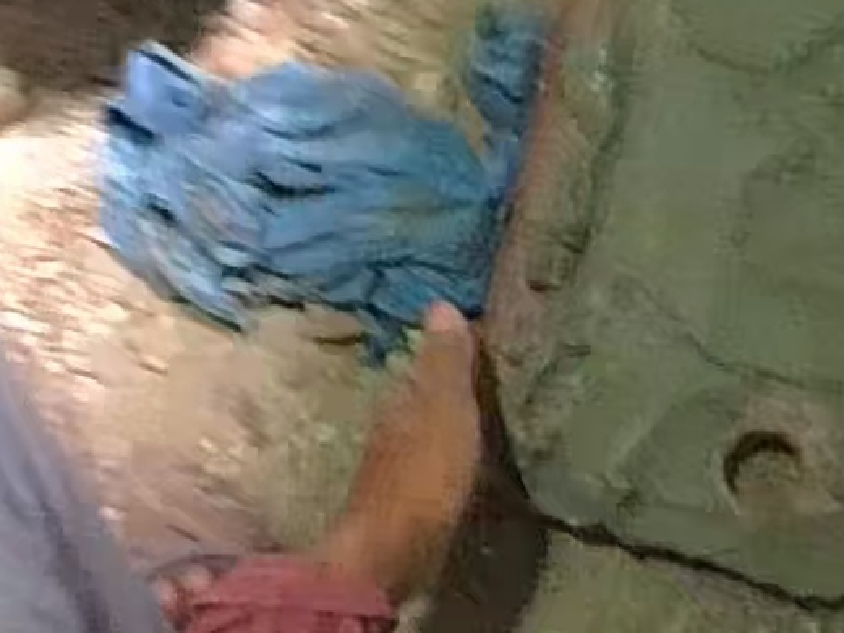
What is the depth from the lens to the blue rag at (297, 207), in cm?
62.7
